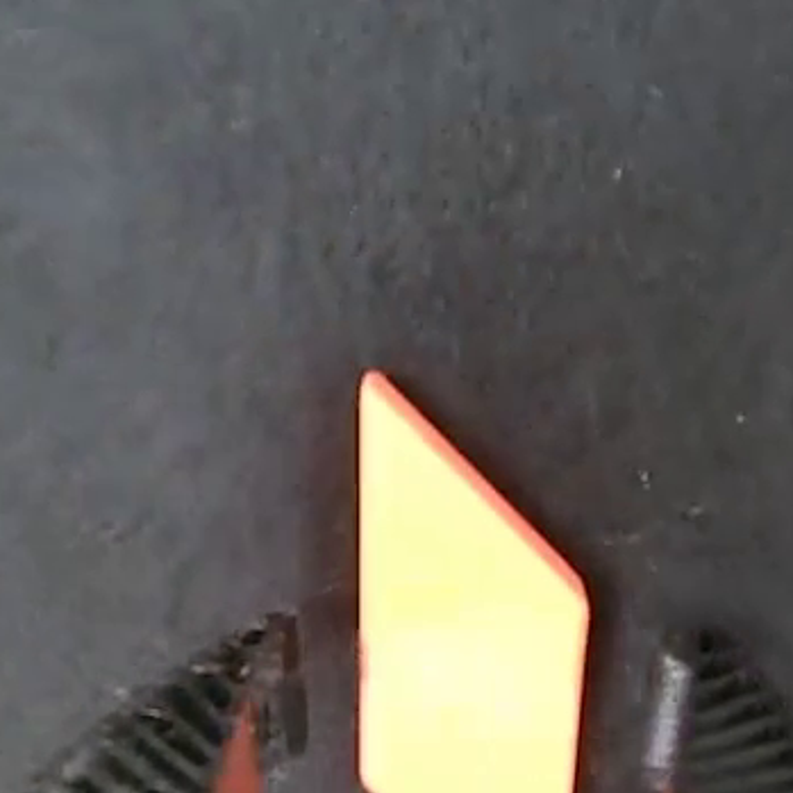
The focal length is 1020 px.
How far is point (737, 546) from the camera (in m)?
0.120
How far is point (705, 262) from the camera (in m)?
0.109
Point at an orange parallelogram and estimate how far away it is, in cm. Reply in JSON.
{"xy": [473, 612], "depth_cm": 12.3}
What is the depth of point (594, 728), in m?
0.129
